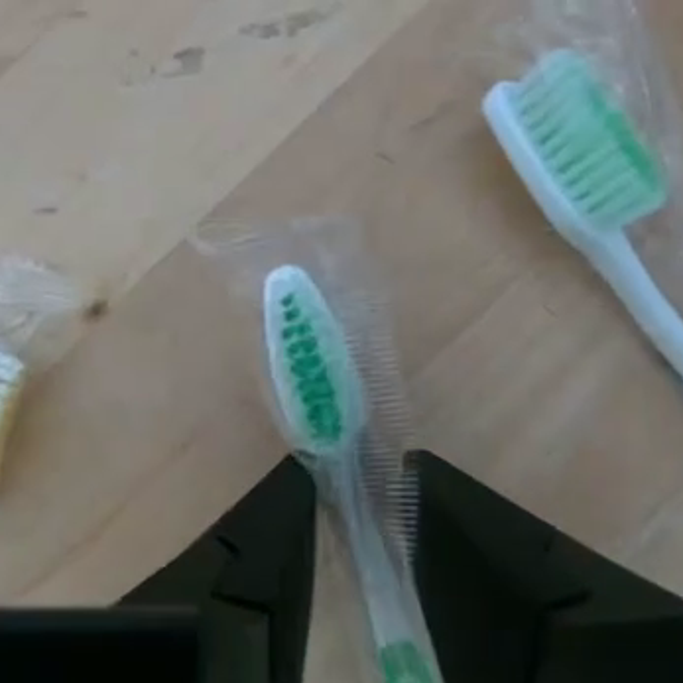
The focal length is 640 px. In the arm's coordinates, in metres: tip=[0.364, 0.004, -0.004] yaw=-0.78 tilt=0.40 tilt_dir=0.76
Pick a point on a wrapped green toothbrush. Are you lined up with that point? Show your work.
Wrapped green toothbrush: at (341, 443)
Going straight down, the gripper lands at: (355, 471)
Gap right in the image ~ -0.003 m
Gap up in the image ~ 0.006 m
Image right, in the arm's axes = (cos(yaw), sin(yaw)) = (cos(-0.78), sin(-0.78)) = (0.711, -0.703)
Image up, in the arm's axes = (-sin(yaw), cos(yaw)) = (0.703, 0.711)
Move = gap right * image right + gap up * image up = -0.003 * (0.711, -0.703) + 0.006 * (0.703, 0.711) = (0.002, 0.006) m
New position = tip + move = (0.364, 0.004) + (0.002, 0.006) = (0.366, 0.010) m
Length of the move = sqrt(0.002**2 + 0.006**2) = 0.006 m
Lined up (within 0.02 m)? 0.006 < 0.02, so yes
